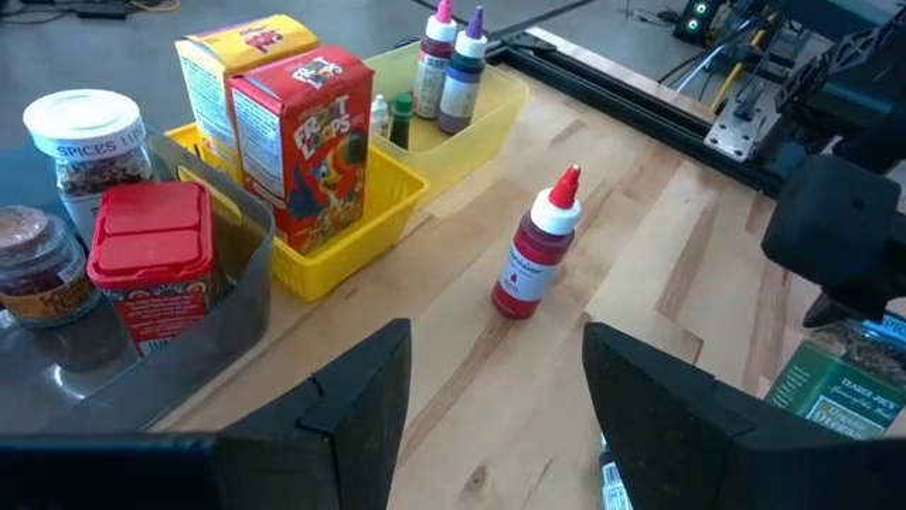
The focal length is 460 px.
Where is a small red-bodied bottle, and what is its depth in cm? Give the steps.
Pixel: (545, 233)
Opposite edges: (518, 229), (565, 253)
Apparent size = sqrt((565 - 518)**2 + (253 - 229)**2) = 53 px
True size ~ 3.2 cm
Distance = focal length * true size / apparent size = 460 * 3.2 / 53 = 27.8 cm
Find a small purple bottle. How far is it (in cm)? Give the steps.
Pixel: (467, 61)
Opposite edges: (447, 66), (482, 74)
Apparent size = sqrt((482 - 447)**2 + (74 - 66)**2) = 36 px
True size ~ 3.3 cm
Distance = focal length * true size / apparent size = 460 * 3.3 / 36 = 42.2 cm
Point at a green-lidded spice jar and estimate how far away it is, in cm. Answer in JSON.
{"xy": [838, 387], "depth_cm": 24.8}
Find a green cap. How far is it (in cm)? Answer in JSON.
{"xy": [401, 108], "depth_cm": 37.7}
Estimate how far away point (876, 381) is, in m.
0.242
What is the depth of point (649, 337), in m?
0.340
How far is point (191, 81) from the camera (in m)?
0.265
